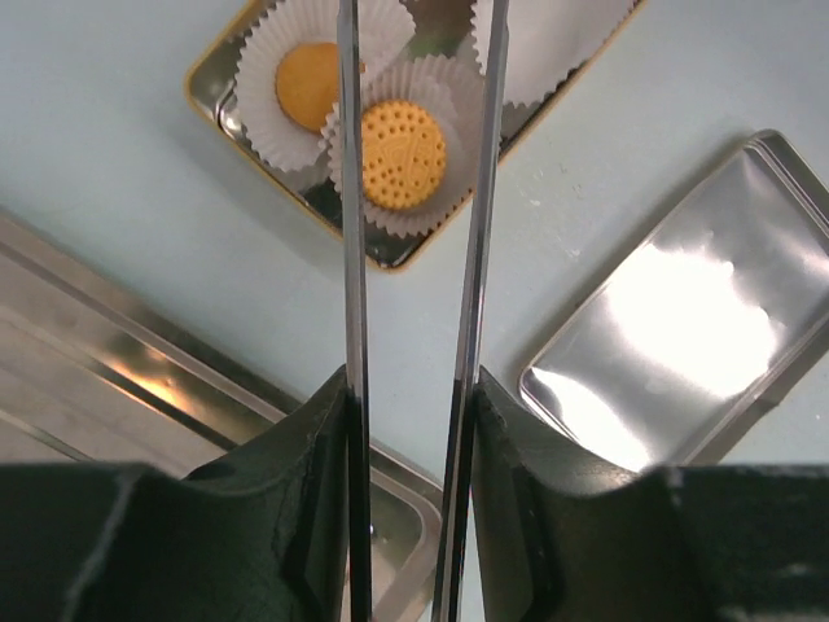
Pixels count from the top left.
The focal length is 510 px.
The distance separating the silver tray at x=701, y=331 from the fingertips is 206 millimetres.
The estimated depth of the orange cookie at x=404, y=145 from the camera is 232 millimetres.
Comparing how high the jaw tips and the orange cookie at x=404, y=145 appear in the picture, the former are lower.
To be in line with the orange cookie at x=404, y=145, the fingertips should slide 4 millimetres left.
